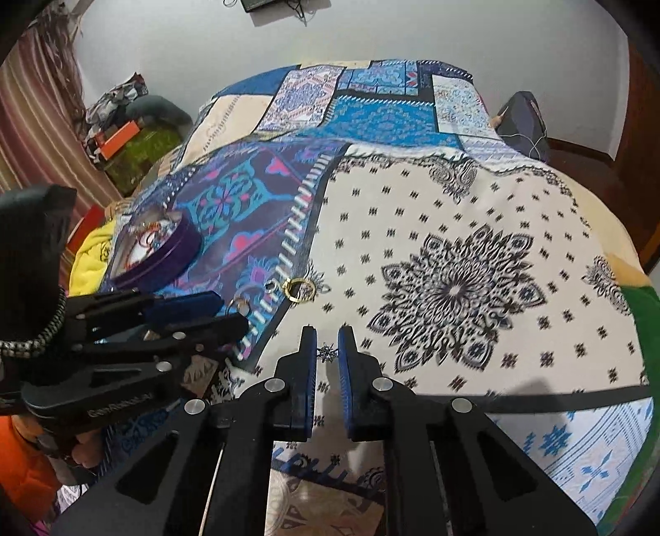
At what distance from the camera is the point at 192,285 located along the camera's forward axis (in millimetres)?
196

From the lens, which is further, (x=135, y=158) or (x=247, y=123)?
(x=135, y=158)

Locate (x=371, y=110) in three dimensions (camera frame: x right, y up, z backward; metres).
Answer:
(0.089, 0.331, -0.463)

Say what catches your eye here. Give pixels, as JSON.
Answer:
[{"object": "gold ring", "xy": [301, 290]}, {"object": "silver hoop", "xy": [240, 307]}]

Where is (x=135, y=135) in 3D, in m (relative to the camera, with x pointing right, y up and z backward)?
(-1.186, 0.826, -1.075)

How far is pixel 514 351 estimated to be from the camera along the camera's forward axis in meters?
0.081

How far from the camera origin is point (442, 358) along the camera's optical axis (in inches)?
4.17

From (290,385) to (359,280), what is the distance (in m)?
0.106

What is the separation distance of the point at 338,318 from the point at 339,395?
0.166 ft

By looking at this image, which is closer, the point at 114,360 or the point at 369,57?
the point at 114,360

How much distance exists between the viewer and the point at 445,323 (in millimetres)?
121

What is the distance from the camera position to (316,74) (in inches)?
21.62

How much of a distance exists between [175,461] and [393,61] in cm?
80.6

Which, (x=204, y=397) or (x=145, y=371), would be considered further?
(x=204, y=397)

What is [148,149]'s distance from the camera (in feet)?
3.930

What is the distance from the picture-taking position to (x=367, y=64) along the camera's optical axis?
54.2cm

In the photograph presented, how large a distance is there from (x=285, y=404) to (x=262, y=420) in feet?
0.038

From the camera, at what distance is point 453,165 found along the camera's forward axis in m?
0.199
